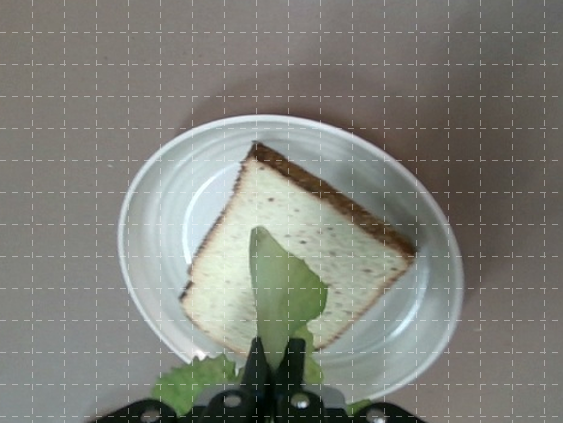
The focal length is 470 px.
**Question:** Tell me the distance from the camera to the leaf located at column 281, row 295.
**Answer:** 0.168 metres

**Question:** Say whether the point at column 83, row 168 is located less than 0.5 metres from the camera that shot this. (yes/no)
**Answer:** yes

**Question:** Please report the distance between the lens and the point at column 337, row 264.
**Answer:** 0.261 metres

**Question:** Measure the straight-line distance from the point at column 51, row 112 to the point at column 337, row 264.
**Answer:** 0.192 metres

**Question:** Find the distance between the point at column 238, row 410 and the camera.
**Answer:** 0.116 metres

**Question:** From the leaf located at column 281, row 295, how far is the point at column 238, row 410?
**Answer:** 0.056 metres

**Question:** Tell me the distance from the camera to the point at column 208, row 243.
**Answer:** 0.279 metres

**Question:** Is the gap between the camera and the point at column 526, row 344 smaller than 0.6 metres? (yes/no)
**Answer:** yes

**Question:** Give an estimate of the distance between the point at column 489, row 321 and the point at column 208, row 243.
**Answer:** 0.175 metres

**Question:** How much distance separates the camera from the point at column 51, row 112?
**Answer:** 0.283 metres

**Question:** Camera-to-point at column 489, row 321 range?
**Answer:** 0.273 metres

